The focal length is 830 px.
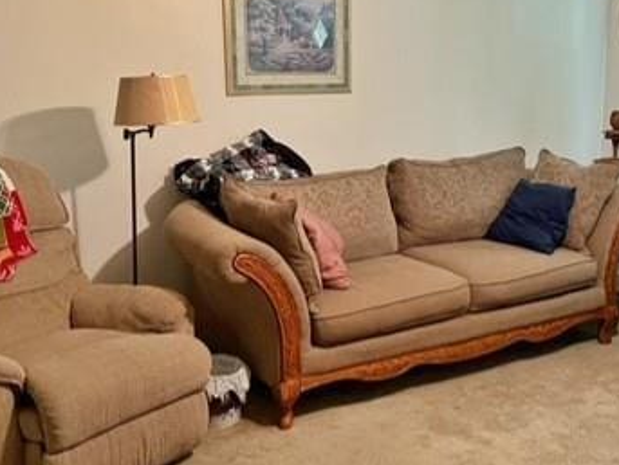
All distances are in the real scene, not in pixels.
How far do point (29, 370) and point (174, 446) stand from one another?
22.6 inches

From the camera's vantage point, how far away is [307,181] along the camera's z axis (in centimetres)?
398

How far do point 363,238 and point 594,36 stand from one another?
8.12 ft

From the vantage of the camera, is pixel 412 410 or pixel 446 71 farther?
pixel 446 71

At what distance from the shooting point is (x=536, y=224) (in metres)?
4.11

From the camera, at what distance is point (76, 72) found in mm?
3853

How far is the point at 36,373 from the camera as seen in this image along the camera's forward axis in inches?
105

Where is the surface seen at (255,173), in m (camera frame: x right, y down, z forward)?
(-0.25, -0.28, 4.00)

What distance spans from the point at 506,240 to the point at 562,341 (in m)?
0.60

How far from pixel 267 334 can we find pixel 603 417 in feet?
4.62

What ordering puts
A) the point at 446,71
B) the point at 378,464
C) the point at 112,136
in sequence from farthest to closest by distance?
1. the point at 446,71
2. the point at 112,136
3. the point at 378,464

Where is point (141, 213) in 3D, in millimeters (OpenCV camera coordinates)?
(-802, -94, 4116)

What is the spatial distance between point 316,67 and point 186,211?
1.17 metres

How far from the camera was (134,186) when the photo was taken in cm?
390

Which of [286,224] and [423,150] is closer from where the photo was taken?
[286,224]

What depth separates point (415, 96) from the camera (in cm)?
472

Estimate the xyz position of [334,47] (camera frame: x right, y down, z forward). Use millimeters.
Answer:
(137, -986, 4408)

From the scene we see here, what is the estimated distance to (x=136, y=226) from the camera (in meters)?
3.98

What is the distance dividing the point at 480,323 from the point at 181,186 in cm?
153

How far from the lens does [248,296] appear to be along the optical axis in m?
3.37

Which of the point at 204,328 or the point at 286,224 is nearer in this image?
the point at 286,224

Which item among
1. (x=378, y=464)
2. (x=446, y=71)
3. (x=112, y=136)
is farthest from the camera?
(x=446, y=71)

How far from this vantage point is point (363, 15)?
4472 millimetres
